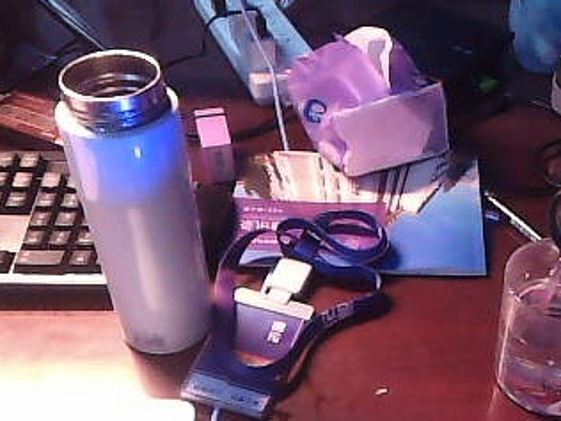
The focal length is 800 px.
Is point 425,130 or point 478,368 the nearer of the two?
point 478,368

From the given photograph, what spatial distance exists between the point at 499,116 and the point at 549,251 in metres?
0.321

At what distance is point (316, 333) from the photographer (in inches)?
22.27

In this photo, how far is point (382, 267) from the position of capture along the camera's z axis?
0.616m

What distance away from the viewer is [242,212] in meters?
0.669

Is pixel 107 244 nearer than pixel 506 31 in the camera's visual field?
Yes

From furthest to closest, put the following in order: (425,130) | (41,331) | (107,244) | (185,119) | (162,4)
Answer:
1. (162,4)
2. (185,119)
3. (425,130)
4. (41,331)
5. (107,244)

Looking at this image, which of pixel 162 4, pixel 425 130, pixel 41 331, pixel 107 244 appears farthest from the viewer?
pixel 162 4

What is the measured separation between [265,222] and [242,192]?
52mm

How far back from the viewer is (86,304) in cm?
61.3

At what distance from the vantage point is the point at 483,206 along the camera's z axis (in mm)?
665

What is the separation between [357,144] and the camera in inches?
26.32

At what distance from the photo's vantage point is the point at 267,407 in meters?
0.521

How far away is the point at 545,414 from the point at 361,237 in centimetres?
20.4

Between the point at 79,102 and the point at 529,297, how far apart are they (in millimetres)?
281

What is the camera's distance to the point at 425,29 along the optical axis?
85.3cm

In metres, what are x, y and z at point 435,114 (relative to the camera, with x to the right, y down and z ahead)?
(0.130, -0.081, 0.673)

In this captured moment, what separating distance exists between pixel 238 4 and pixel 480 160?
0.333 meters

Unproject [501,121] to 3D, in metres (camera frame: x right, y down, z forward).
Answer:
(0.213, -0.087, 0.769)

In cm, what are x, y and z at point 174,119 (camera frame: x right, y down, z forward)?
(-5.9, -5.1, 47.8)

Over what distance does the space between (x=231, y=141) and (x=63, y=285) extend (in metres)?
0.231

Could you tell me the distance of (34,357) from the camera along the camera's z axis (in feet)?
1.883

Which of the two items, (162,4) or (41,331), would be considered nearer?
(41,331)
